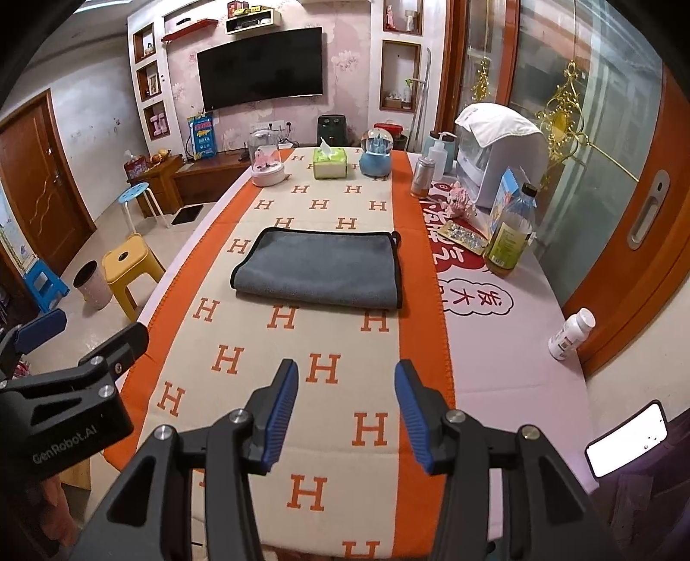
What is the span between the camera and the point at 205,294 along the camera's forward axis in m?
0.452

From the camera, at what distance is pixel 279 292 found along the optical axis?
1.409ft

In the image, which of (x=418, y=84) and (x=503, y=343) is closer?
(x=503, y=343)

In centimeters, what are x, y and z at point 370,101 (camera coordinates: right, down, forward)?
(18.5, -154.1, 166.9)

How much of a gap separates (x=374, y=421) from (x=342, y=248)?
1.071 feet

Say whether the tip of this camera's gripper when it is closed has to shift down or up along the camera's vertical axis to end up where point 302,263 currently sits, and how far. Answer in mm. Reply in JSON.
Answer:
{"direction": "up", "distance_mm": 99}

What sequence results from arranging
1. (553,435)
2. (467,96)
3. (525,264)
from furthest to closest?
(467,96)
(525,264)
(553,435)

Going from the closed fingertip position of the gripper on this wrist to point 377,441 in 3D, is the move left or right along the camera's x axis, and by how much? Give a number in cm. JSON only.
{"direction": "right", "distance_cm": 3.8}

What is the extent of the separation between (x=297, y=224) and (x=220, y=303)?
0.852ft

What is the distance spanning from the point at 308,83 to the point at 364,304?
6.853 ft

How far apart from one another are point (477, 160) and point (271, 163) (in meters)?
0.603

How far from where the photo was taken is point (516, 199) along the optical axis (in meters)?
0.399

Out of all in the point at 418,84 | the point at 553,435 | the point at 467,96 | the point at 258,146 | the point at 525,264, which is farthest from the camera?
the point at 418,84

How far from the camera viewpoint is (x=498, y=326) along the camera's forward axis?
413mm

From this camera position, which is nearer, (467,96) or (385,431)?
(385,431)

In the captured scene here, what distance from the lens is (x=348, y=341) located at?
396 mm

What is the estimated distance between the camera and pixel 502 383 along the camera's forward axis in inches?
13.52

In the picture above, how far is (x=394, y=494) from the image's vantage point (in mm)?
251

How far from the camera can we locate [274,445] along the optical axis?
0.078 meters

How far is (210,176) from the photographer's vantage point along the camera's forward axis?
191.5cm

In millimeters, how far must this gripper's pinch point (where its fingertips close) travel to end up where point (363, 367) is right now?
247

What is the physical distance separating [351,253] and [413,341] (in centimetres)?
20.8

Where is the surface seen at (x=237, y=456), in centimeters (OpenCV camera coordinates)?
(-3.2, 4.7, 6.3)

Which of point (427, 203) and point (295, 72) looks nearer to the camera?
point (427, 203)

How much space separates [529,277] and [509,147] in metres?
0.328

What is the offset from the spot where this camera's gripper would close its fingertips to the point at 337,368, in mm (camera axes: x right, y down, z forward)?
(-14, 66, 237)

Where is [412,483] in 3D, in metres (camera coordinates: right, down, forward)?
(0.081, 0.232, 0.259)
